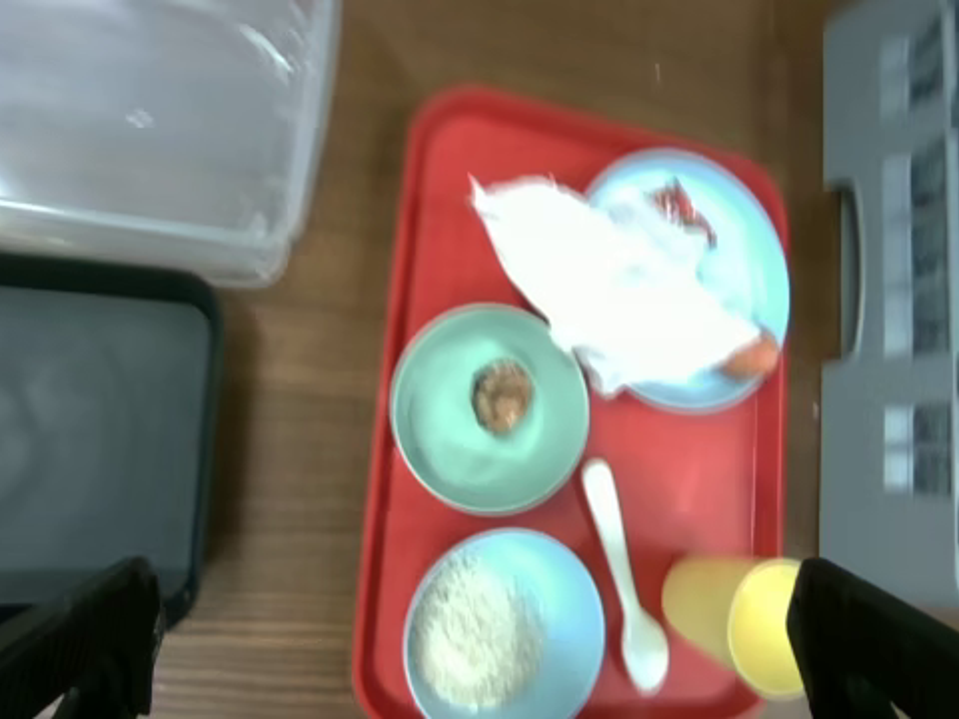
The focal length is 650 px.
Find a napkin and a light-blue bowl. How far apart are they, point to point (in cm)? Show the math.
Napkin: pixel (602, 262), depth: about 38.4 cm
Light-blue bowl: pixel (516, 552), depth: about 38.9 cm
Difference across the image: about 18.0 cm
Depth difference = 38.9 - 38.4 = 0.5 cm
Total distance = sqrt(difference across the image^2 + depth difference^2) = sqrt(18.0^2 + 0.5^2) = 18.0 cm
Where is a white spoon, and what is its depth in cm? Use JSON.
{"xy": [646, 650], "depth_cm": 42.3}
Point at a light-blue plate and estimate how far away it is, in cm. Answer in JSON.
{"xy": [752, 278], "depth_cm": 49.1}
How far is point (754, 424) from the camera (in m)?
0.481
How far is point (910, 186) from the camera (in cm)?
46.5
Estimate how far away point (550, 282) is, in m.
0.370
